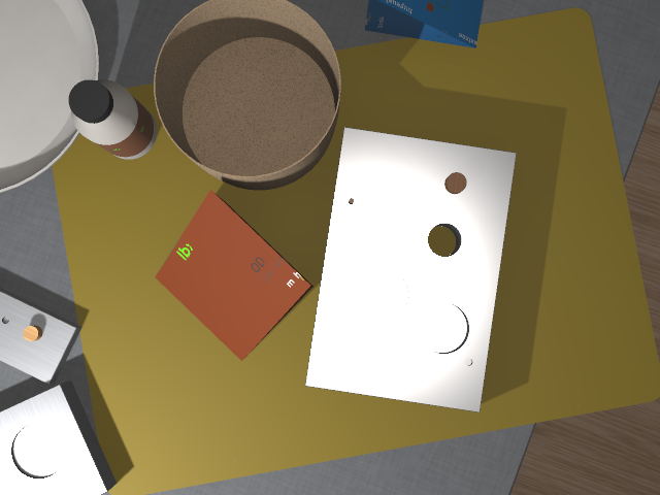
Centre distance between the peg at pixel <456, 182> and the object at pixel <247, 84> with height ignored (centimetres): 18 centimetres
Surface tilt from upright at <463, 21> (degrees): 47°
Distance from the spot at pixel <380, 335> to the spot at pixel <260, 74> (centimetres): 25 centimetres
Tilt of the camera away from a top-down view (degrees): 3°
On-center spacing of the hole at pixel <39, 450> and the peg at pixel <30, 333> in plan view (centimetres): 10 centimetres
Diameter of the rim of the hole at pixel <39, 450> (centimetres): 5 centimetres
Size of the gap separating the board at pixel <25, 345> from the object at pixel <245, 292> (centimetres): 8 centimetres
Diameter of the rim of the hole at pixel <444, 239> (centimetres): 3 centimetres
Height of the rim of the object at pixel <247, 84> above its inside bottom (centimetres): 11 centimetres
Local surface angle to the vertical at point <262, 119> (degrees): 90°
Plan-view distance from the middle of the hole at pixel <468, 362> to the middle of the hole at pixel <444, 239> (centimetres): 10 centimetres
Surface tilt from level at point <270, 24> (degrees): 88°
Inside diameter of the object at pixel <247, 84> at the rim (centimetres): 14 centimetres
